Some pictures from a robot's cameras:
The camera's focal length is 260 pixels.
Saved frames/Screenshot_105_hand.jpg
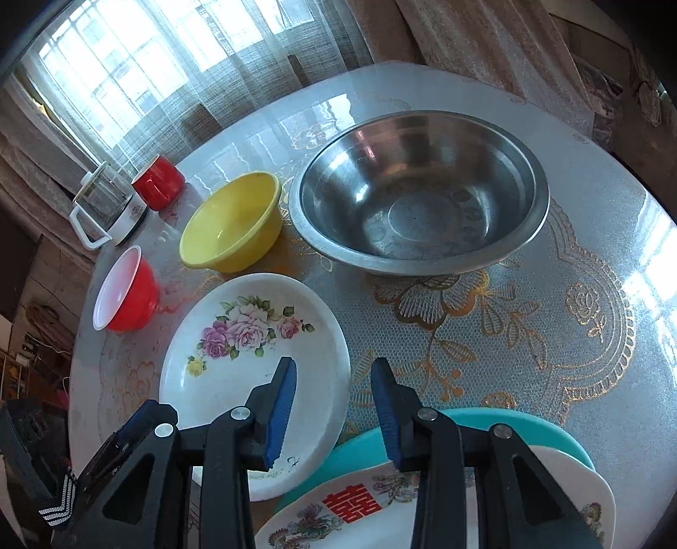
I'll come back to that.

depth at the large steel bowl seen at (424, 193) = 19.8 cm.
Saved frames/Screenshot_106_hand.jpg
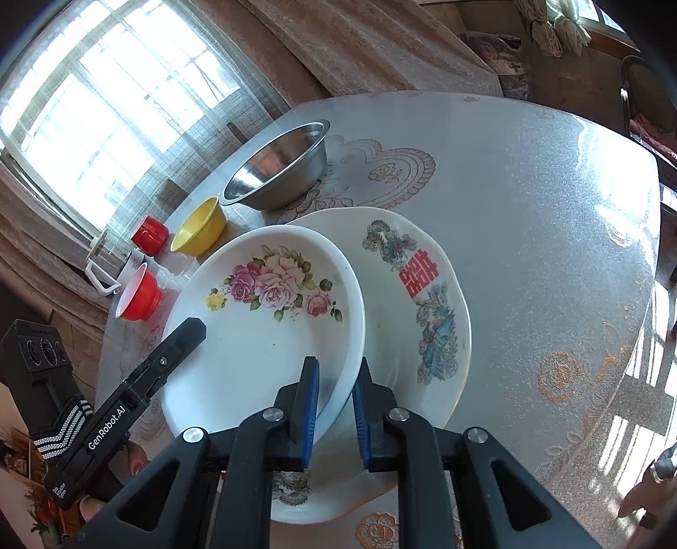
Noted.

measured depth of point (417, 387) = 10.1 cm.
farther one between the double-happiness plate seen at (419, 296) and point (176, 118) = Point (176, 118).
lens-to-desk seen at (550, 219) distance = 13.2 cm.
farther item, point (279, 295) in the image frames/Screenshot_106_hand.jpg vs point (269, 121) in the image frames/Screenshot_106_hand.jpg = Point (269, 121) in the image frames/Screenshot_106_hand.jpg.
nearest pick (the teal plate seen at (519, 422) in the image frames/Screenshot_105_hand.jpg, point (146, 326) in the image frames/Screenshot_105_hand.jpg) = The teal plate seen at (519, 422) in the image frames/Screenshot_105_hand.jpg.
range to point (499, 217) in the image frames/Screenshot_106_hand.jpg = 15.6 cm.
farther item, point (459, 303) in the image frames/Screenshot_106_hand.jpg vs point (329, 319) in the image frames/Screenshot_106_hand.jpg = Point (329, 319) in the image frames/Screenshot_106_hand.jpg.
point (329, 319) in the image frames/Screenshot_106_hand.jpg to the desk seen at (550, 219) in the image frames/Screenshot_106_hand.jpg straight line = 17.3 cm.
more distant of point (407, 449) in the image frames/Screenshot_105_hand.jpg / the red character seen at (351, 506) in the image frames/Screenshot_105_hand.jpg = The red character seen at (351, 506) in the image frames/Screenshot_105_hand.jpg.
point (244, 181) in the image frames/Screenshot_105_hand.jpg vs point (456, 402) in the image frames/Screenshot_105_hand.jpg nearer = Point (456, 402) in the image frames/Screenshot_105_hand.jpg.
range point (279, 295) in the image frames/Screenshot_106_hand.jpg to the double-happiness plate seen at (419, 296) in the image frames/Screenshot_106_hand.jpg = 9.0 cm.
